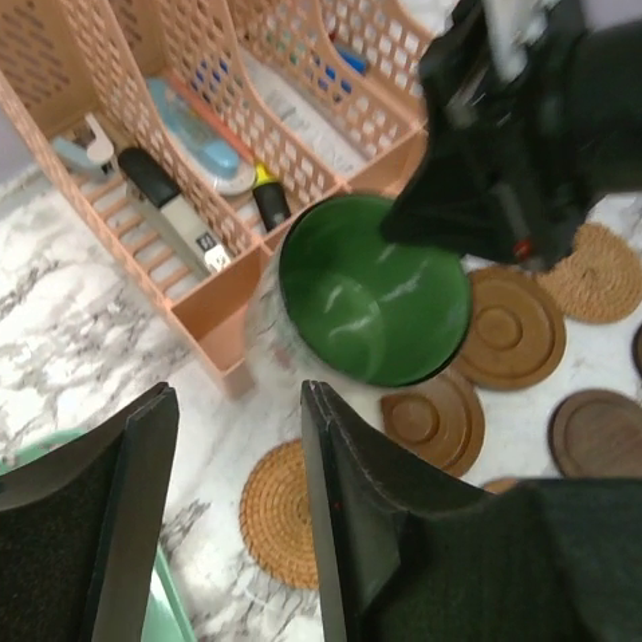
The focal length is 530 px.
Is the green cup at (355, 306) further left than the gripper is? No.
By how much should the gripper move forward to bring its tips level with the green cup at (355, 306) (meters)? 0.129 m.
